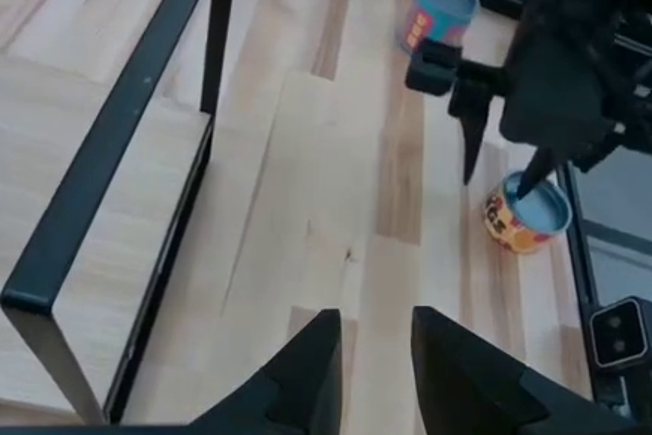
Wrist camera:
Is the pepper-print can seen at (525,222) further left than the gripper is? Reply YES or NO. NO
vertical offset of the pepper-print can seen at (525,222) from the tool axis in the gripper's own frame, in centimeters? 5.9 cm down
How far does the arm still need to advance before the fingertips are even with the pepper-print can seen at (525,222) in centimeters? 27.2 cm
